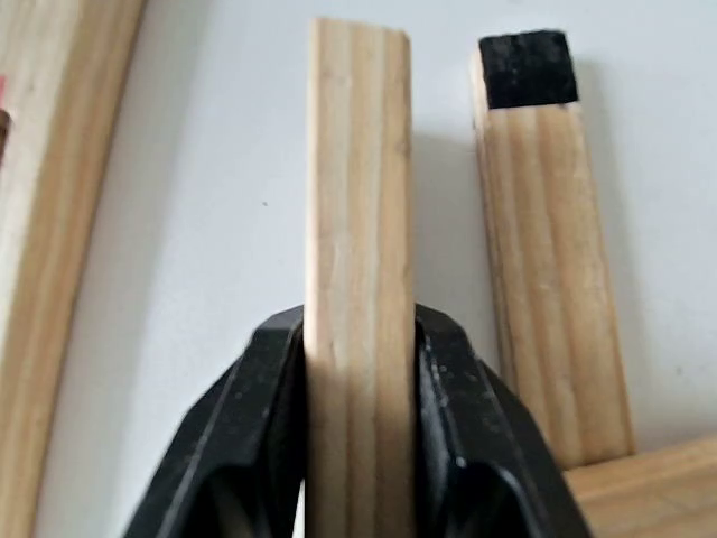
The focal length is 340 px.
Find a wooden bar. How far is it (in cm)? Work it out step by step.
Position in the image: (360, 274)
Edges: (307, 278), (411, 278)
Size in the image = 411 - 307 = 104 px
Physical size ≈ 2.1 cm
Depth = focal length * physical size / size in the image = 340 * 2.1 / 104 = 6.9 cm
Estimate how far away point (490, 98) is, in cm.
10.5
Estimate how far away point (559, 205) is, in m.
0.101
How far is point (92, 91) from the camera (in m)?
0.117
